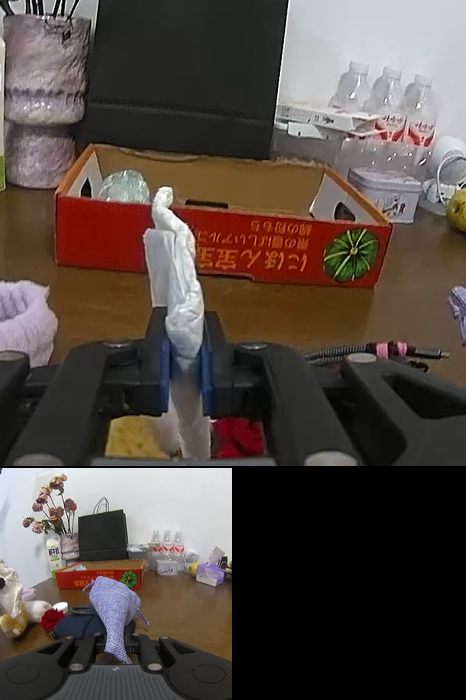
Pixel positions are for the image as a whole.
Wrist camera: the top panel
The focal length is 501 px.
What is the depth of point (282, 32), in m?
0.63
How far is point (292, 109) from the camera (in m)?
0.69
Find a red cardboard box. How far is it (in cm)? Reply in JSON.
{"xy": [222, 248], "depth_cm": 46.4}
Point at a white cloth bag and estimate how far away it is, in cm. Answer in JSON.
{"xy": [177, 281], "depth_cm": 12.1}
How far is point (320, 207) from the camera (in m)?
0.67
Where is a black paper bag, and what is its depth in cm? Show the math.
Location: (189, 60)
Edge pixels: (90, 50), (280, 71)
Apparent size = sqrt((280 - 90)^2 + (71 - 50)^2) = 191 px
Actual size: about 25.4 cm
Depth = focal length * actual size / apparent size = 501 * 25.4 / 191 = 66.6 cm
